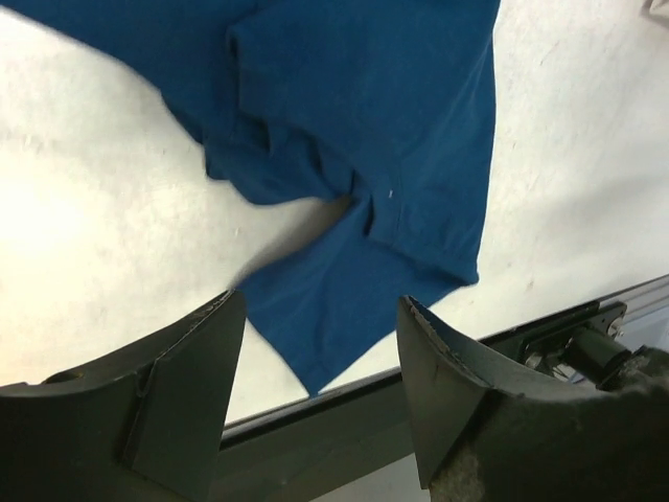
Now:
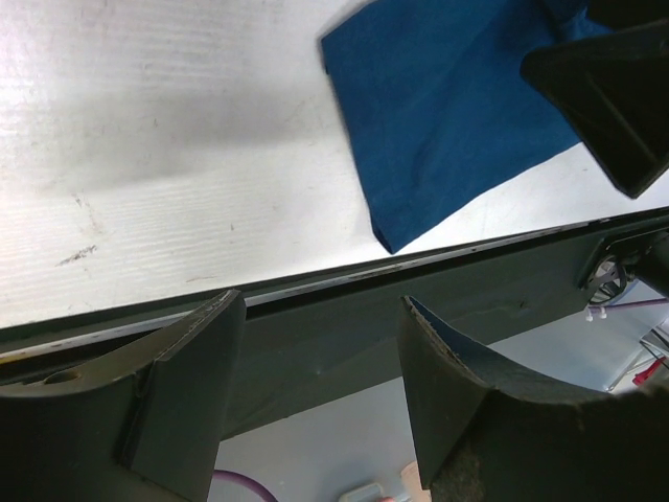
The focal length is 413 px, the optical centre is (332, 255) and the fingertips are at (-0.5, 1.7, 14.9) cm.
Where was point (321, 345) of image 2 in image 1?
[282, 461]
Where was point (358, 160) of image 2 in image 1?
[273, 344]
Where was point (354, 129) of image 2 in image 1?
[263, 330]
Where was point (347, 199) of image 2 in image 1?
[272, 365]
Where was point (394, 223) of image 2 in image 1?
[311, 375]
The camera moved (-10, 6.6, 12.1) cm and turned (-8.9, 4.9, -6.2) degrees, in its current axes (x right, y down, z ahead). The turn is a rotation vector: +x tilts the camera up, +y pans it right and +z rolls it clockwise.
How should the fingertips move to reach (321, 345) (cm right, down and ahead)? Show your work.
In image 1: (282, 461)
Lens distortion: small
With the camera's turn undone = (282, 461) rotated by (8.9, -4.9, 6.2) degrees = (232, 381)
Disparity in x = 232 - 321 = -89 px
Pixels from centre = 232 - 332 = -100 px
Depth = (focal length * move right - pixels from centre * move ahead) / disparity = (413 * (-10) - (-100) * 12.1) / (-89) = (-4130 - (-1210)) / (-89) = -2920 / (-89) = 32.8 cm
Right of the camera = (x - centre x) * depth / focal length = (321 - 332) * 32.8 / 413 = -0.9 cm
Down from the camera = (y - centre y) * depth / focal length = (345 - 255) * 32.8 / 413 = 7.1 cm
From the fingertips = (right, down, depth) - fingertips = (-0.9, 7.1, 32.8) - (-0.5, 1.7, 14.9) = (-0.4, 5.4, 17.9) cm
If I closed now, would that point be between the fingertips? no
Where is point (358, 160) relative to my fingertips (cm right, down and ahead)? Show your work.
In image 1: (273, 344)
Lens distortion: small
With the camera's turn undone = (273, 344) rotated by (8.9, -4.9, 6.2) degrees = (232, 271)
Disparity in x = 232 - 358 = -126 px
Pixels from centre = 232 - 332 = -100 px
Depth = (focal length * move right - pixels from centre * move ahead) / disparity = (413 * (-10) - (-100) * 12.1) / (-126) = (-4130 - (-1210)) / (-126) = -2920 / (-126) = 23.2 cm
Right of the camera = (x - centre x) * depth / focal length = (358 - 332) * 23.2 / 413 = 1.5 cm
Down from the camera = (y - centre y) * depth / focal length = (160 - 255) * 23.2 / 413 = -5.3 cm
From the fingertips = (right, down, depth) - fingertips = (1.5, -5.3, 23.2) - (-0.5, 1.7, 14.9) = (2.0, -7.0, 8.3) cm
If I closed now, would that point be between the fingertips? no
